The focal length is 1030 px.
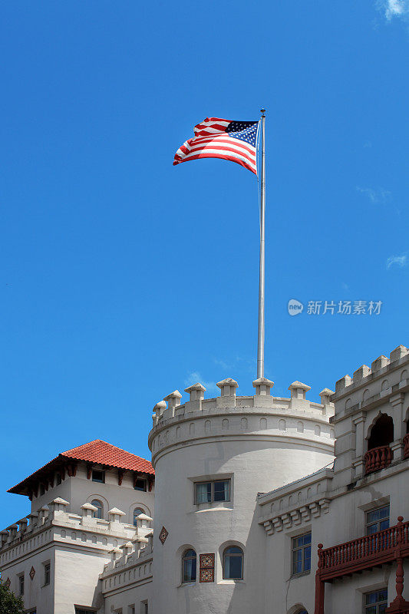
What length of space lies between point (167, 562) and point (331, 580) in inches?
335

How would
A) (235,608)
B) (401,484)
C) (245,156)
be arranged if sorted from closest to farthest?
1. (401,484)
2. (235,608)
3. (245,156)

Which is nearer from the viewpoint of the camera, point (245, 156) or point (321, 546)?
point (321, 546)

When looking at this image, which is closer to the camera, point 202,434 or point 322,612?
point 322,612

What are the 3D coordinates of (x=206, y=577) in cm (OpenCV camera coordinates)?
(9, 1001, 3803)

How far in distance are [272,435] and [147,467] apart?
18.0m

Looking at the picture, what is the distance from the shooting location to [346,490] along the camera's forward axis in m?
33.6

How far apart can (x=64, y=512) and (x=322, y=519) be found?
18.8 metres

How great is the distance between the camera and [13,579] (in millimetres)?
53031

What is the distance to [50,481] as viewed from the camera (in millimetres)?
56250

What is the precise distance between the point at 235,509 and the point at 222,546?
1.46 m

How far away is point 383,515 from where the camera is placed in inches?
1266

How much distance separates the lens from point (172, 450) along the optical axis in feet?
135

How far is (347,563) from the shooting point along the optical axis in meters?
32.0

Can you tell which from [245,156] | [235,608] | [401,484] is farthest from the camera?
[245,156]

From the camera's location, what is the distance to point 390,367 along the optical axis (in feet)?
107

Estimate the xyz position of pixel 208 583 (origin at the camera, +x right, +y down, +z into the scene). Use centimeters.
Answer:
(14, 1021, 3794)

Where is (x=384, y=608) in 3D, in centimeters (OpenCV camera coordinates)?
(544, 909, 3102)

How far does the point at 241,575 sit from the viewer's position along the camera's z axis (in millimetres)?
37938

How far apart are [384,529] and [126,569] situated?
710 inches

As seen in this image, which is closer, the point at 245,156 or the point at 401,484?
the point at 401,484

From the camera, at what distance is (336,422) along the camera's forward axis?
1380 inches

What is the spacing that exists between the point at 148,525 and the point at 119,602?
20.2 feet
